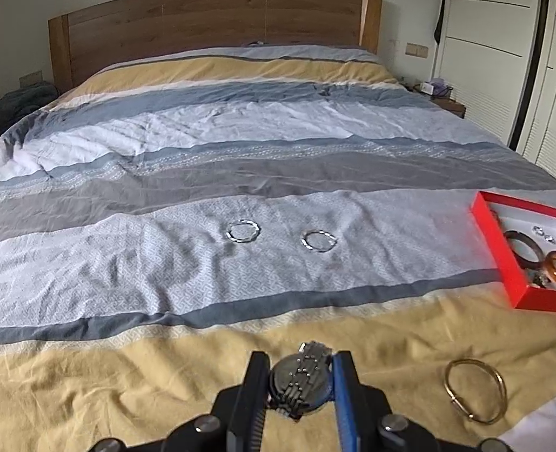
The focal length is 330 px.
Does pixel <484, 40> lie beyond 360 cm of the camera?
no
Could you check which is nearer to the camera, pixel <272, 27> or pixel <243, 405>?
pixel <243, 405>
How far from the camera would you say pixel <260, 346> is (centimetres)?
26.4 cm
I want to know how far pixel <48, 450> is from the camera. Answer in centimetres.
16.8 cm
